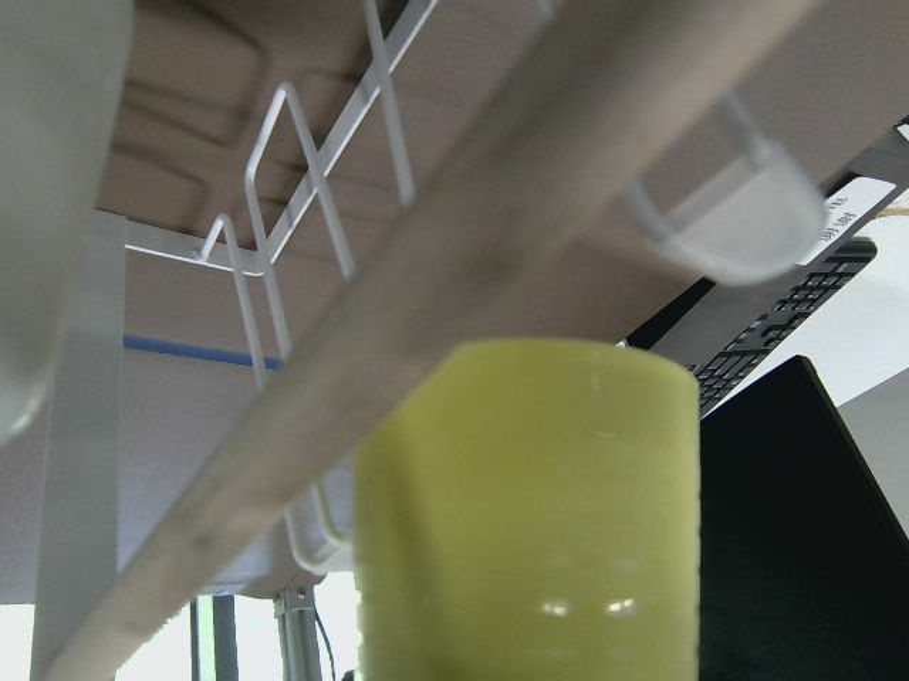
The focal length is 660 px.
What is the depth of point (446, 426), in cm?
10.1
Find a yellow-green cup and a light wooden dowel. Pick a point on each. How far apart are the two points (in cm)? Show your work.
Yellow-green cup: pixel (526, 490), depth ≈ 9.8 cm
Light wooden dowel: pixel (619, 74), depth ≈ 5.3 cm
Offset across the image ≈ 4.4 cm
Depth offset = 9.8 - 5.3 = 4.5 cm
Distance = sqrt(offset across the image^2 + depth offset^2) = sqrt(4.4^2 + 4.5^2) = 6.3 cm
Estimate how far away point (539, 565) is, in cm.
9.8
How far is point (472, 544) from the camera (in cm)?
9.9
